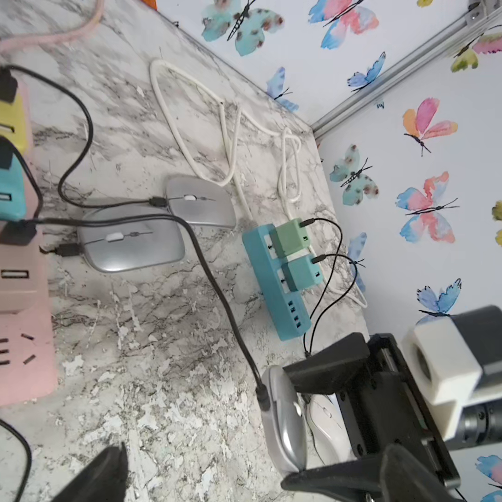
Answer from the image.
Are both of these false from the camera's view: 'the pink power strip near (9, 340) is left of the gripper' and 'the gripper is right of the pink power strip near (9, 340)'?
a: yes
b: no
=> b
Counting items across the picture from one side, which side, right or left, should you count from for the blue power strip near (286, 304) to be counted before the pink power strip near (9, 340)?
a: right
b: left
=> a
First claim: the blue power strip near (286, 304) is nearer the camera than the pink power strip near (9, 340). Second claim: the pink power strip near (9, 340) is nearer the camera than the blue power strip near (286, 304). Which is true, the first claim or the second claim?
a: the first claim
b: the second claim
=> b
